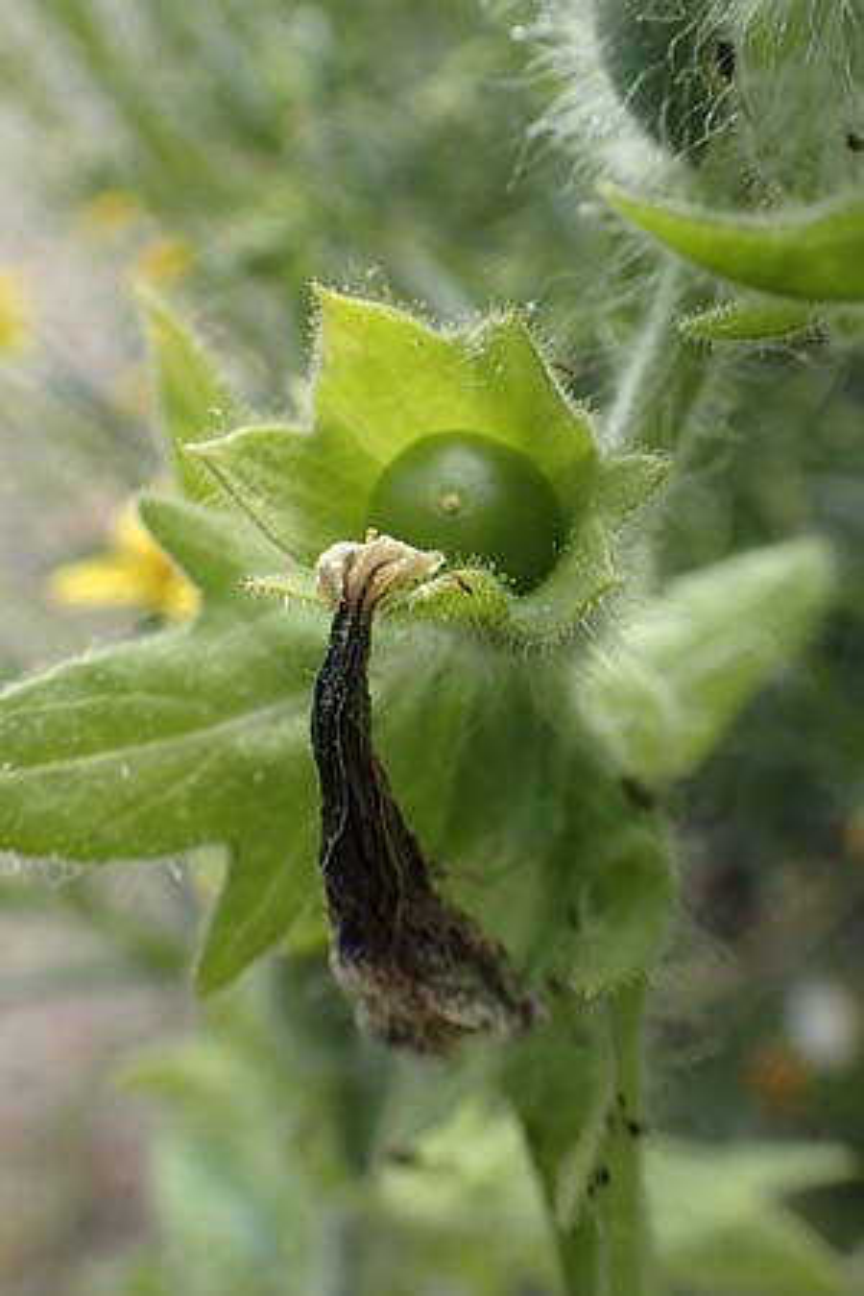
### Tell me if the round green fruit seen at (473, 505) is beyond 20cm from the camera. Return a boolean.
False

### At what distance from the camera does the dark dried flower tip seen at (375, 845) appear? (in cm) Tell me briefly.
That's 12.3cm.

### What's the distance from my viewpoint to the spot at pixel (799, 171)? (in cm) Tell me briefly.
Close to 13.7cm.

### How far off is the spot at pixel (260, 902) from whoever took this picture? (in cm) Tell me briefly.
Estimated at 14.1cm.

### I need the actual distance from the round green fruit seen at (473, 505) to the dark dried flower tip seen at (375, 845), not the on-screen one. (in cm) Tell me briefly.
1.6cm or so.

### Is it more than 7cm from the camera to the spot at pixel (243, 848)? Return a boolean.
True

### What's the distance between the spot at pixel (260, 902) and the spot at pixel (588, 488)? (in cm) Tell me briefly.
About 2.9cm, straight-line.

